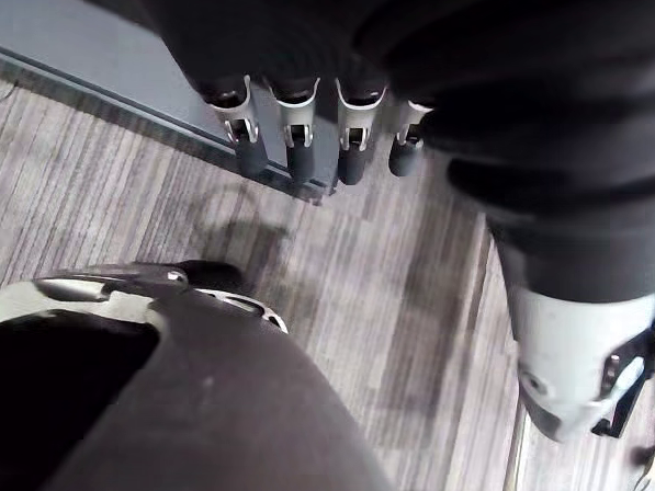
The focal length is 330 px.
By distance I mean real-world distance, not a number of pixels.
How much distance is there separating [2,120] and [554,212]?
2.168 ft

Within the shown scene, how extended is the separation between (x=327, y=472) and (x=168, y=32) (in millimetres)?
134

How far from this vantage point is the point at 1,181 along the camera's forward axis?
1.544ft

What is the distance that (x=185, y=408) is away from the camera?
125mm

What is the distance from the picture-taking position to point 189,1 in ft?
0.221

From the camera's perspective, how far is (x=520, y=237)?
0.217 ft

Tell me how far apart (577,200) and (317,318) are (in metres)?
0.604

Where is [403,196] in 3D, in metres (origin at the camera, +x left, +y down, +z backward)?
(-0.166, -0.105, -0.717)

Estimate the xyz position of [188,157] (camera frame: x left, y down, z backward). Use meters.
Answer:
(0.227, -0.144, -0.561)

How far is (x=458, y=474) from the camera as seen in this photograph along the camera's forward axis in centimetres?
75.0

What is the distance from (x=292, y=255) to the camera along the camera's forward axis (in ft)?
2.037

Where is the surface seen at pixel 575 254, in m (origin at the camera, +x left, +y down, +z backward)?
(-0.048, 0.002, -0.063)

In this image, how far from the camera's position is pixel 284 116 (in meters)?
0.142

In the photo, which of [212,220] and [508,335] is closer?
[212,220]

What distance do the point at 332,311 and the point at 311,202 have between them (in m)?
0.217

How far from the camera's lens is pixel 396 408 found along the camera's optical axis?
27.26 inches

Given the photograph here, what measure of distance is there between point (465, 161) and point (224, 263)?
552 millimetres

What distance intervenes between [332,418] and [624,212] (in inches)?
4.88

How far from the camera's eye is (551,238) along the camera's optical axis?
6.1 cm

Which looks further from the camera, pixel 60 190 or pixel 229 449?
pixel 60 190

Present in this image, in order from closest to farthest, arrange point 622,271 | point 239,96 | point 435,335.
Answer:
point 622,271
point 239,96
point 435,335

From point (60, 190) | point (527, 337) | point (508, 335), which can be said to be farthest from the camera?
point (508, 335)

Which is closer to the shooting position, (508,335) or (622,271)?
(622,271)
